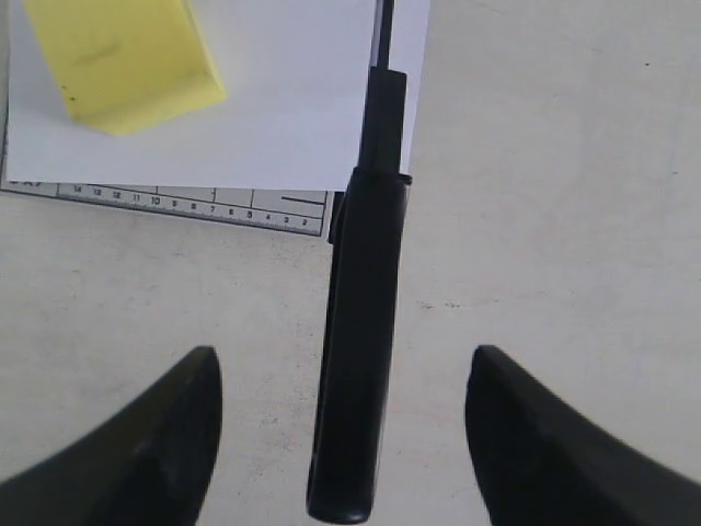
the paper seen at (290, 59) L-R distance from jaws - 1.1in left
distance from fingertips to the yellow cube - 7.0in
fingertip plane to the paper - 8.1in
the paper height off gripper centerline, wrist view - 2.4in up
